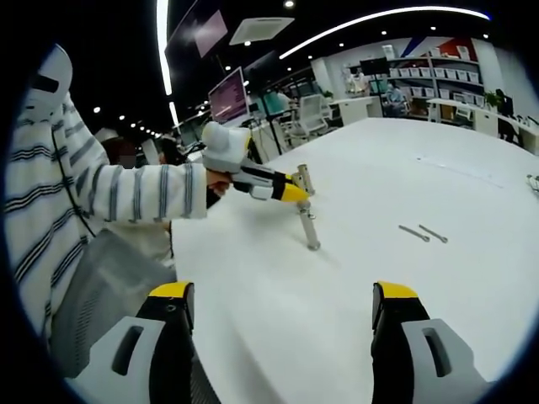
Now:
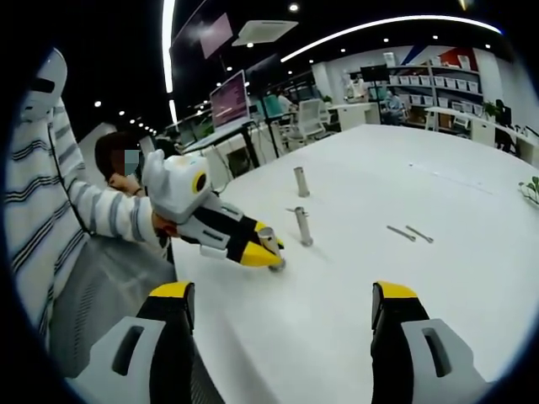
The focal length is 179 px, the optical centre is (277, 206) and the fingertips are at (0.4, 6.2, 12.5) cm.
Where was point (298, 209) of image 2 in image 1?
[303, 212]
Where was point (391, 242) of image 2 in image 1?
[403, 242]
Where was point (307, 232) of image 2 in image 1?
[314, 236]
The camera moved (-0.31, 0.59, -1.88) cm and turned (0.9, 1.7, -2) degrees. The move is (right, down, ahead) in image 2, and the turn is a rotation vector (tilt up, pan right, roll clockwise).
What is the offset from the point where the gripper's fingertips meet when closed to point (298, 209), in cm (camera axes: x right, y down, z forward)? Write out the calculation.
In image 1: (303, 212)
Lens distortion: small
Corrected for the turn = (303, 212) rotated by (-0.9, -1.7, 2) degrees = (297, 216)
Disparity in y = 216 − 209 = 7 px, too small to triangulate
Depth by eye ≈ 23.7 cm
Right of the camera = (x − centre x) × depth / focal length = (298 − 277) × 23.7 / 179 = 2.8 cm
Down from the camera = (y − centre y) × depth / focal length = (209 − 206) × 23.7 / 179 = 0.4 cm
From the fingertips = (right, down, depth) − fingertips = (2.8, 0.4, 23.7) − (0.4, 6.2, 12.5) = (2.4, -5.8, 11.2) cm
Would closing now pinch that exact spot? no
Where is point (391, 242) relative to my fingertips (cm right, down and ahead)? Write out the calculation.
In image 1: (403, 242)
Lens distortion: too large to triangulate
Depth by eye ≈ 21.6 cm
Right of the camera ≈ 16.3 cm
Down from the camera ≈ 5.1 cm
From the fingertips = (right, down, depth) − fingertips = (16.3, 5.1, 21.6) − (0.4, 6.2, 12.5) = (15.9, -1.1, 9.1) cm
Would closing now pinch that exact spot? no
